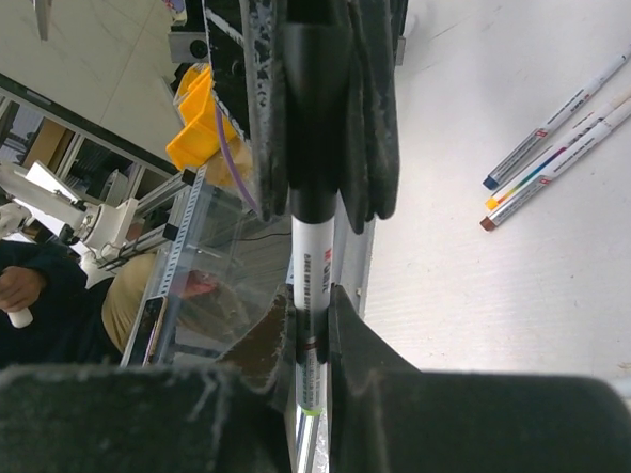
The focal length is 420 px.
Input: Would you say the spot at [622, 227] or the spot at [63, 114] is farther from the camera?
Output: the spot at [63, 114]
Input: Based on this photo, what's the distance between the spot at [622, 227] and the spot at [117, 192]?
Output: 276.5 cm
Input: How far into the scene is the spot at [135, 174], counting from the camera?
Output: 265.1 cm
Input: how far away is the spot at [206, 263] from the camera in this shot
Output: 67.6 cm
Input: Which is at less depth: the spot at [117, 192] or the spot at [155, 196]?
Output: the spot at [155, 196]
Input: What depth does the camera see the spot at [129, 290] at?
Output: 87.3 cm
